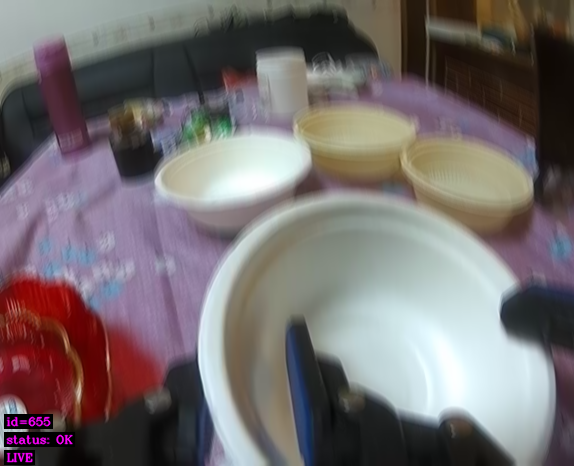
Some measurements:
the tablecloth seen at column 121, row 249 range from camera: 318 millimeters
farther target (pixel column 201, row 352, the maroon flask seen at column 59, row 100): The maroon flask seen at column 59, row 100
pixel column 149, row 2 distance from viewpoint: 1355 millimeters
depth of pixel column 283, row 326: 130 millimeters
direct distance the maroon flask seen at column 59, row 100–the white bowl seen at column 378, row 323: 611 millimeters
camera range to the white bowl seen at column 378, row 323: 150 millimeters
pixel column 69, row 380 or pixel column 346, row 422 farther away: Pixel column 69, row 380
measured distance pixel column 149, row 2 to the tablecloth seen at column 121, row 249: 1629 millimeters
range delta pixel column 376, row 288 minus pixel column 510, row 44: -790 millimeters
